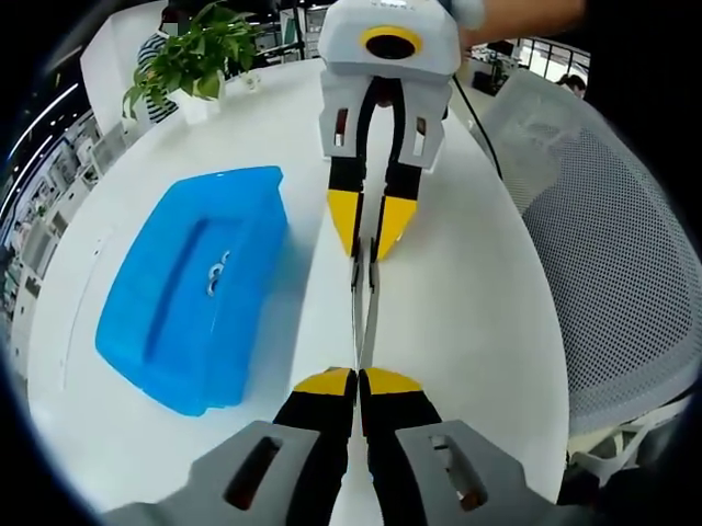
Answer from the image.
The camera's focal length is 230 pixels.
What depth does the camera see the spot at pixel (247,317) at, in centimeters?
13
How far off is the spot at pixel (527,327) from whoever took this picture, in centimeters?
13
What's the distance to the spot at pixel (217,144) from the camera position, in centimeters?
31
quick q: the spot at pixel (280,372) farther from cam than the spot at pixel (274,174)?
No.
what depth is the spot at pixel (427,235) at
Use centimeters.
18
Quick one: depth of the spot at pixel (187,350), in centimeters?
13
